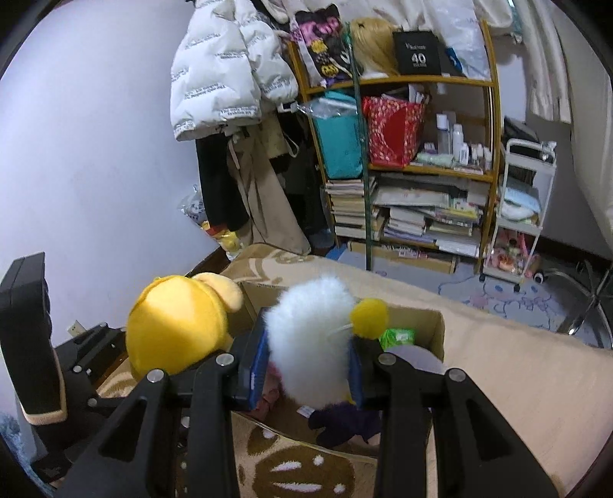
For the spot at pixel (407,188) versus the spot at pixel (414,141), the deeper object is the spot at pixel (407,188).
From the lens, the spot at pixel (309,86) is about 72.5 cm away.
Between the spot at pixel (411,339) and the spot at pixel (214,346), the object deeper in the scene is the spot at pixel (411,339).
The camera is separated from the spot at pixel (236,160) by 87.6 cm.
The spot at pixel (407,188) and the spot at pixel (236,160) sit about 69.3 cm from each other.
